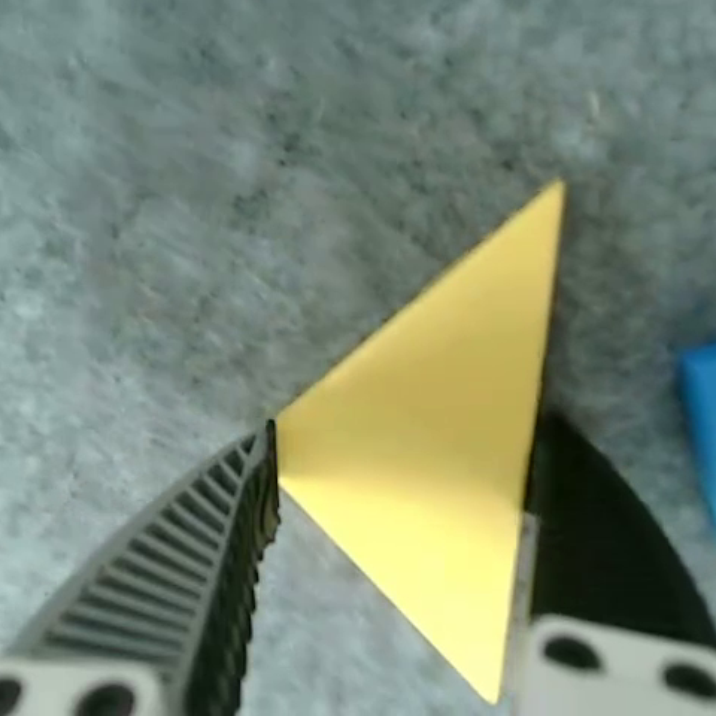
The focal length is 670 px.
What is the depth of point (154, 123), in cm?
10.0
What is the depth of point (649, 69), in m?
0.090
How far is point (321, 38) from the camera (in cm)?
9.3
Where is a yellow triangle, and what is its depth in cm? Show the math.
Pixel: (403, 448)
Endpoints: (285, 410), (530, 442)
Apparent size = sqrt((530 - 285)^2 + (442 - 410)^2) = 247 px
Actual size ≈ 4.0 cm
Distance = focal length * actual size / apparent size = 670 * 4.0 / 247 = 10.9 cm
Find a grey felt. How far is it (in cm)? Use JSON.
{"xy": [151, 208], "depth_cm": 10.4}
